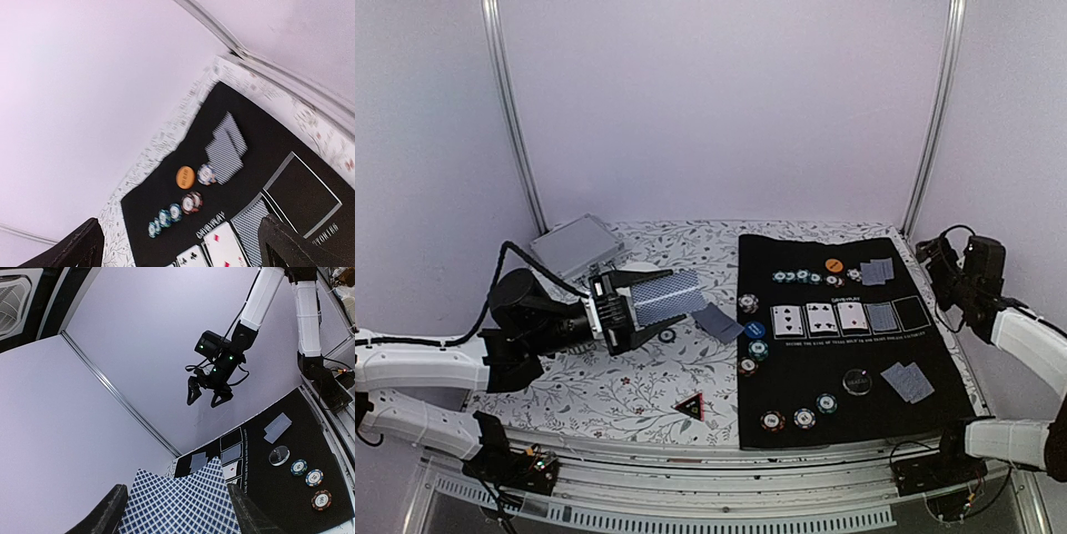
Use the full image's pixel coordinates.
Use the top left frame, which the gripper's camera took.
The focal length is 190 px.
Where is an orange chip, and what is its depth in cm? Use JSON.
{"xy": [184, 177], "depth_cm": 39.9}
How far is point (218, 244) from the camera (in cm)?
27.1
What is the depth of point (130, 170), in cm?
63.2
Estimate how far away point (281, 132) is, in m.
0.256
